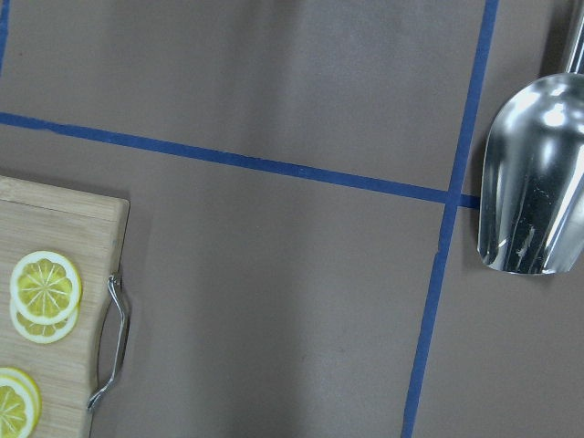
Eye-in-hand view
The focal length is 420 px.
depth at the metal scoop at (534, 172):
31.4 centimeters
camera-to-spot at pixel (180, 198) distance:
35.5 centimeters
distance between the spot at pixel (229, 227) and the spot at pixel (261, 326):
8.7 centimeters
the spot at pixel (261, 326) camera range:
35.3 centimeters
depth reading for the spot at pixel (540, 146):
31.0 centimeters
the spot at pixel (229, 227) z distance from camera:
35.3 centimeters
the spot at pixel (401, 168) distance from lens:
34.2 centimeters
